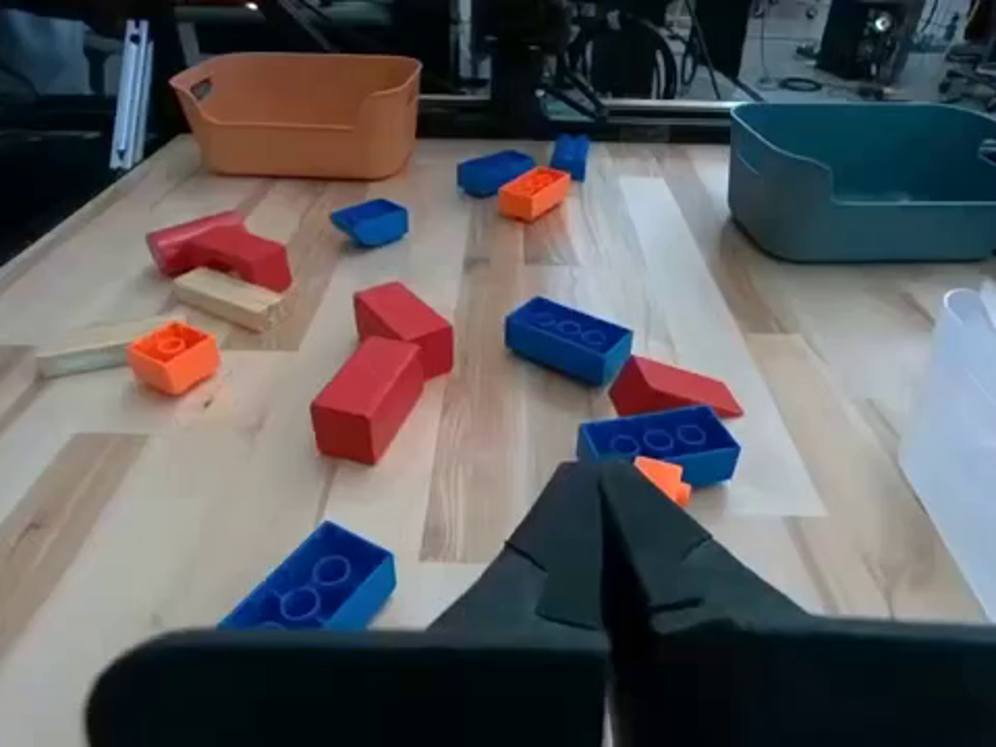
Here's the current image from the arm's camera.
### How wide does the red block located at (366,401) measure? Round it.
A grasp on the red block located at (366,401) requires a jaw opening of about 4cm.

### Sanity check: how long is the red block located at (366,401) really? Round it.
From one end to the other, the red block located at (366,401) is roughly 6cm.

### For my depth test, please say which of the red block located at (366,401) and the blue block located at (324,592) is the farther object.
Between the blue block located at (324,592) and the red block located at (366,401), the one that lies farther from the camera is the red block.

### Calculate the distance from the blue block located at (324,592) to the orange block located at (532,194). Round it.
In the real scene, the blue block located at (324,592) and the orange block located at (532,194) are separated by 38cm, point to point.

